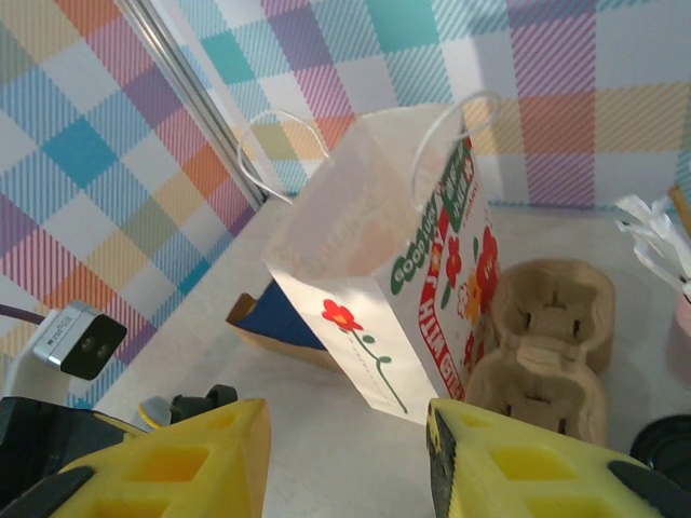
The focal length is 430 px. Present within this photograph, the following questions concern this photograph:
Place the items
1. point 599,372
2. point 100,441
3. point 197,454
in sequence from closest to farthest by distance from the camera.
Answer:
point 197,454, point 100,441, point 599,372

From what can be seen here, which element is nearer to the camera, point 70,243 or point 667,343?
point 667,343

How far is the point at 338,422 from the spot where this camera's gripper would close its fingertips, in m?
0.45

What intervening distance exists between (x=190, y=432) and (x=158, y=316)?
2.827 ft

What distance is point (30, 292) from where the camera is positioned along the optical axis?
0.67m

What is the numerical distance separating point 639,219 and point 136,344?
32.68 inches

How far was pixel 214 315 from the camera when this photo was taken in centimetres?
75.1

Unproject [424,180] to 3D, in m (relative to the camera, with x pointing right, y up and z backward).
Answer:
(0.070, 0.066, -0.351)

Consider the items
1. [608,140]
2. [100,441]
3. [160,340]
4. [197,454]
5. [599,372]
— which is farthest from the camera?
[160,340]

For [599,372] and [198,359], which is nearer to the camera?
[599,372]

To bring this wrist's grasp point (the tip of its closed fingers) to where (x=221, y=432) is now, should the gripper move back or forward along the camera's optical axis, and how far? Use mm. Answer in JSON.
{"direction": "back", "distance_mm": 19}

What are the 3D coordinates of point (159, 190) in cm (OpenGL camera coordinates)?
(-35.4, 13.7, -82.5)

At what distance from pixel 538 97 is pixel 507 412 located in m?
0.39

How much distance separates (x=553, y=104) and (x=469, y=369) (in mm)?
355

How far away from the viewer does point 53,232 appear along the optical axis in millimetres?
686

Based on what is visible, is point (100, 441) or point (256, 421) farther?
point (100, 441)

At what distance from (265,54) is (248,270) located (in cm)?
37.9

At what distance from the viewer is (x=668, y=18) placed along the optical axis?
16.44 inches

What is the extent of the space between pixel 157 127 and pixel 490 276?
0.68m

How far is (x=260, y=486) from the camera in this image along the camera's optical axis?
0.280 ft

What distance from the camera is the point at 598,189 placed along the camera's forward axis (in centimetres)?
58.5

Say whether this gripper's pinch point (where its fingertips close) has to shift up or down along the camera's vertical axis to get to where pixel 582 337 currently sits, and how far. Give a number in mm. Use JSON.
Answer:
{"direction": "down", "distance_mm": 39}

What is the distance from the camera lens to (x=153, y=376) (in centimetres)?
70.0

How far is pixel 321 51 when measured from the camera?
0.65 meters

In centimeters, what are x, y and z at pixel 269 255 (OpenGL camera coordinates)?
(-5.8, 0.4, -34.7)

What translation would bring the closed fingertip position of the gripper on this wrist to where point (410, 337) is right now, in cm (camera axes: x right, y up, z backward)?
(5.2, -2.4, -23.3)

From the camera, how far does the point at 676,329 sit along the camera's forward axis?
38.8 centimetres
